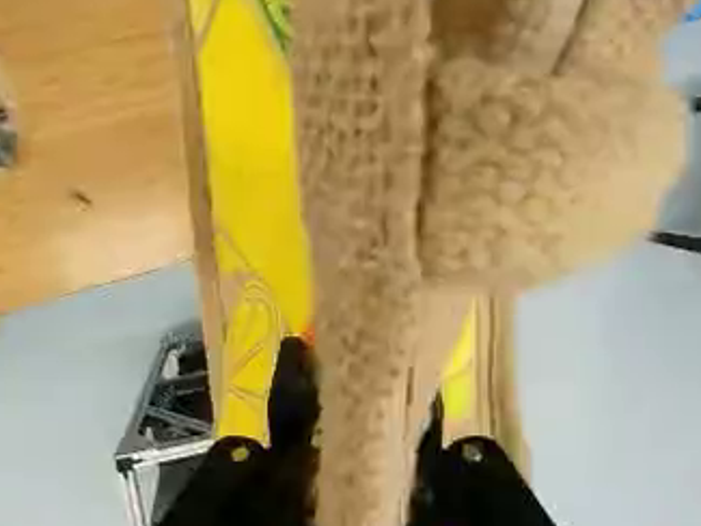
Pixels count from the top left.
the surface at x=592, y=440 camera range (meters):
1.618
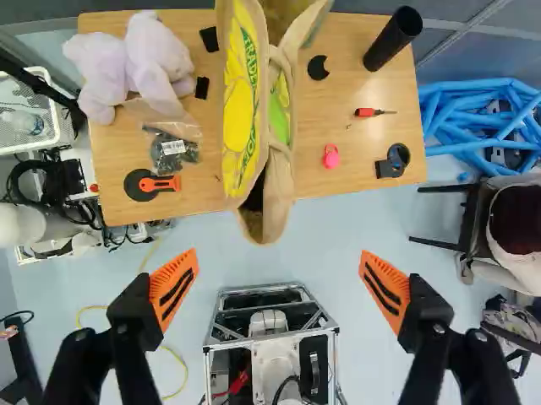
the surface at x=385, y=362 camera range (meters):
1.481
